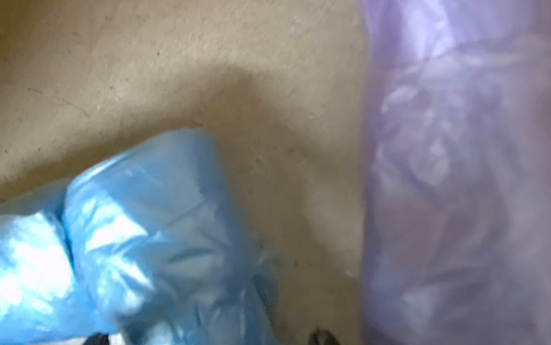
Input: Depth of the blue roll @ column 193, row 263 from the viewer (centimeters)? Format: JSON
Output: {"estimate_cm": 9.2}
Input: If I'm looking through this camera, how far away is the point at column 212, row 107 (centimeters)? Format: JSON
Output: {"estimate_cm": 12.0}
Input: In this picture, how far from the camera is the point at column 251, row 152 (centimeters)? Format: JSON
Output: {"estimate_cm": 11.9}
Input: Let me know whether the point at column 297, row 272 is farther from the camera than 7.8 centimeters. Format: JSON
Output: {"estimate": true}
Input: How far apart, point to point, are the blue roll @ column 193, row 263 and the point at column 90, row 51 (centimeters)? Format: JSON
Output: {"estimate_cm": 7.9}
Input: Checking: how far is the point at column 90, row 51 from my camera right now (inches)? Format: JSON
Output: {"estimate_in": 5.1}
